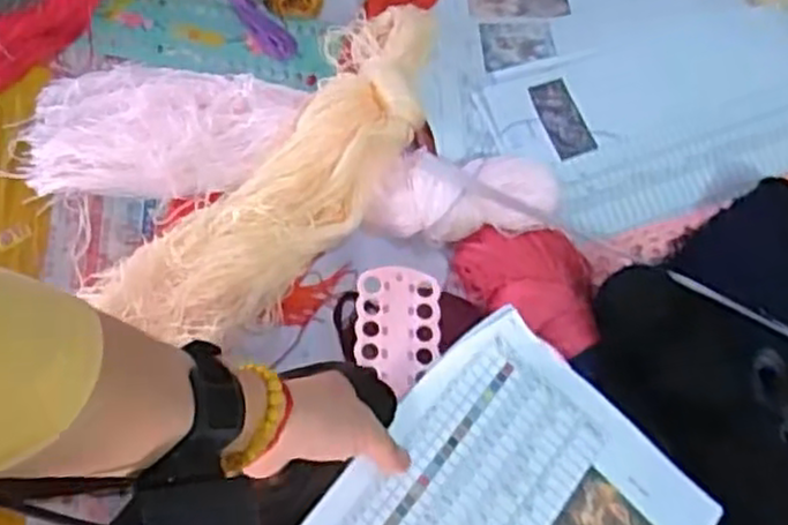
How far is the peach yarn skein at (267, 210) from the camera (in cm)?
65.5
